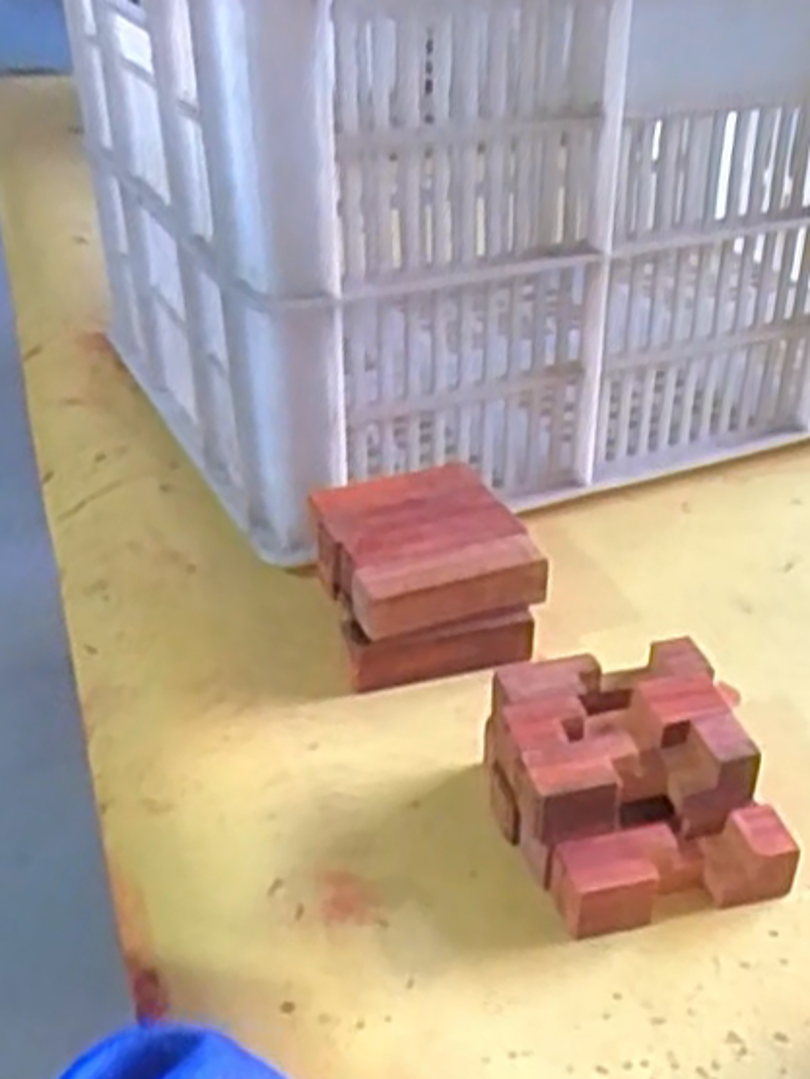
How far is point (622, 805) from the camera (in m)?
0.39
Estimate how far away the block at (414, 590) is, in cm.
52.0
